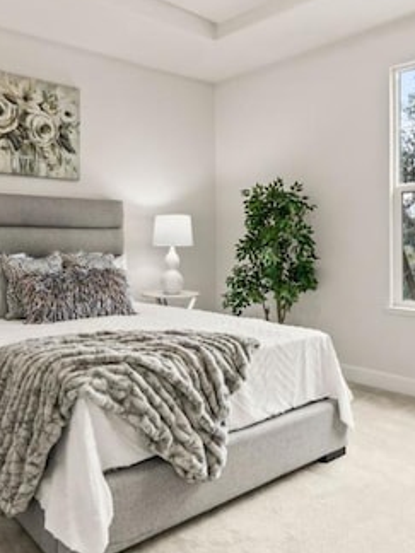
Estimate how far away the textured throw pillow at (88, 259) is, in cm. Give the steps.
Opposite edges: (62, 258), (116, 260)
Real size ≈ 37.5 cm
Size in pixels = √((116 − 62)² + (260 − 258)²) = 54 px
Focal length ≈ 530 px
Depth = focal length × real size / size in pixels = 530 × 37.5 / 54 = 368.1 cm
